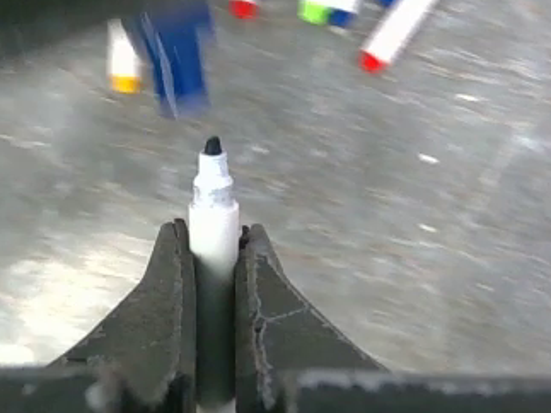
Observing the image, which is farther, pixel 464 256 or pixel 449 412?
pixel 464 256

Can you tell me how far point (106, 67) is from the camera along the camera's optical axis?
26.5cm

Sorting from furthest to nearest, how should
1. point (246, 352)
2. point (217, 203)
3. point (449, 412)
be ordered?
point (217, 203)
point (246, 352)
point (449, 412)

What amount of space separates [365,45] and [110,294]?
14.0cm

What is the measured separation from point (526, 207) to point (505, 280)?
0.092 ft

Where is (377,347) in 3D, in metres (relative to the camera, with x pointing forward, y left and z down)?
(0.255, -0.038, 0.052)

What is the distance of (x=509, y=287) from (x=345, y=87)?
3.76 inches

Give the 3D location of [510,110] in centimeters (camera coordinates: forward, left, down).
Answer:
(25.3, -8.8, -3.6)

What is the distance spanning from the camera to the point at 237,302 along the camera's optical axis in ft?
0.325

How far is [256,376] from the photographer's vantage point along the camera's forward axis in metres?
0.071

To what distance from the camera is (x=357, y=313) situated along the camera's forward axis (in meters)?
0.256

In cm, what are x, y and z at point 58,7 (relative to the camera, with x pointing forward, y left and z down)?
(8.4, 2.8, -2.6)

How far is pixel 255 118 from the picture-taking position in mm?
260

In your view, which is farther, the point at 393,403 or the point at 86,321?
the point at 86,321

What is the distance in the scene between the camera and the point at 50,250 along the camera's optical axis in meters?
0.265

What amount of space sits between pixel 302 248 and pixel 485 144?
79 mm

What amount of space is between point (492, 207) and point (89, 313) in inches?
6.30

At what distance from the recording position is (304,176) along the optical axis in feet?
0.847

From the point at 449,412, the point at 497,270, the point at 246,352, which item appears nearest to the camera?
the point at 449,412

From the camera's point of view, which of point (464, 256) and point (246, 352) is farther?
point (464, 256)

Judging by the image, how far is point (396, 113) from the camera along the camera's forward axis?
25.6 cm

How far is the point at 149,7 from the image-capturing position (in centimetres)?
9.2

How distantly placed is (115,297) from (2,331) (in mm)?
50
